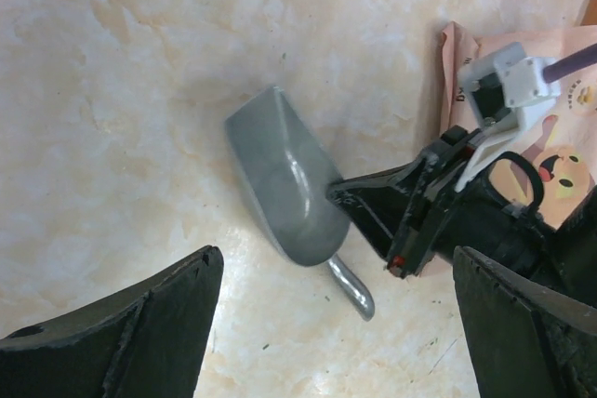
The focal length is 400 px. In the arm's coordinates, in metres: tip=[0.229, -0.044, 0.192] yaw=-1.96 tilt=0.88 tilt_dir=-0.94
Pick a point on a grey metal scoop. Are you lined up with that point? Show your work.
Grey metal scoop: pixel (290, 172)
Where the gripper would land if it went straight down: (206, 199)
Gap right in the picture ≈ 0.062 m
Gap up in the picture ≈ 0.019 m
Picture right, in the arm's axes = (cos(yaw), sin(yaw)) = (cos(-1.96), sin(-1.96)) = (-0.379, -0.925)
Picture up, in the arm's axes = (-sin(yaw), cos(yaw)) = (0.925, -0.379)
Move = gap right × picture right + gap up × picture up = 0.062 × (-0.379, -0.925) + 0.019 × (0.925, -0.379) = (-0.006, -0.065) m
Target = tip + move = (0.229, -0.044) + (-0.006, -0.065) = (0.223, -0.109) m
Distance to move = √((-0.006)² + (-0.065)²) = 0.065 m
Lined up (within 0.02 m)? 0.065 ≥ 0.02, so no
